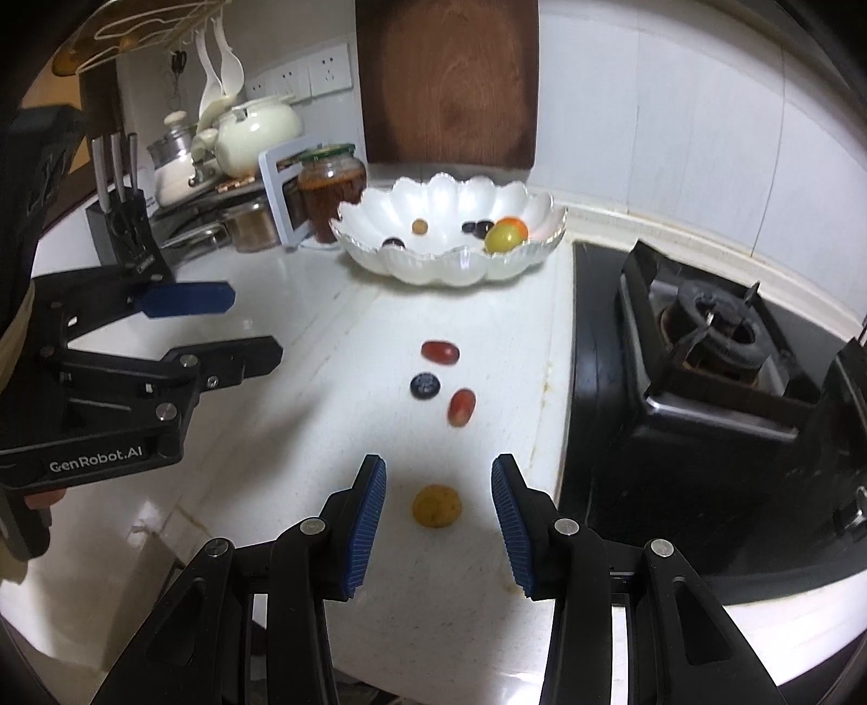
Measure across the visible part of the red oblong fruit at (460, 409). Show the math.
Actual size ≈ 2.8 cm
Edges: (455, 426), (467, 388)
Size in pixels = √((467 - 455)² + (426 - 388)²) = 40 px
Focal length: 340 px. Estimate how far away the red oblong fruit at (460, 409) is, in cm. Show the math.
Depth = focal length × actual size / size in pixels = 340 × 2.8 / 40 = 23.8 cm
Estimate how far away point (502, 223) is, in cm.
34.9
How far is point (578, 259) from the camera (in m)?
0.386
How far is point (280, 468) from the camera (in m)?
0.214
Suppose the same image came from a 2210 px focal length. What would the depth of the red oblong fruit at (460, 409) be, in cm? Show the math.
Depth = focal length × actual size / size in pixels = 2210 × 2.8 / 40 = 154.7 cm
